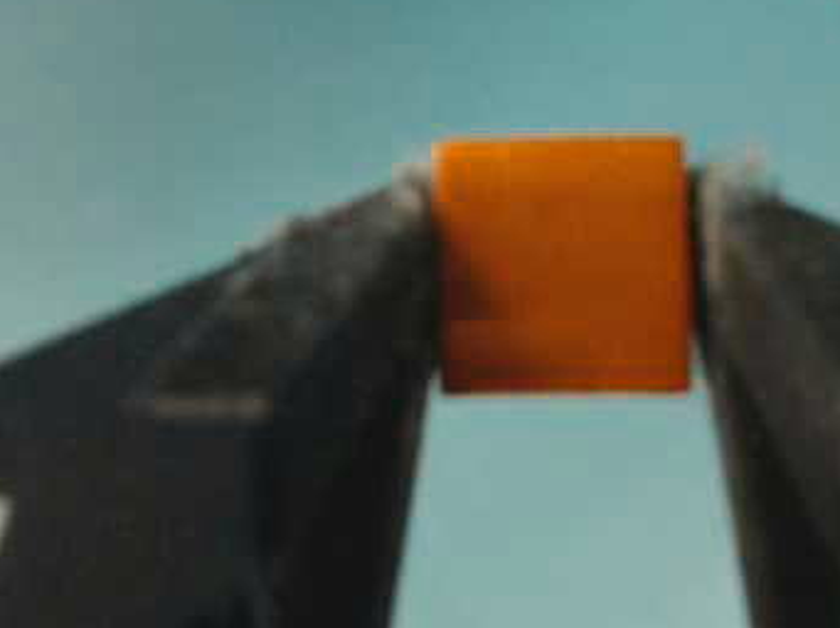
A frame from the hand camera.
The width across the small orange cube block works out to 2 centimeters.
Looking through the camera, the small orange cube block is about 14 centimeters away.
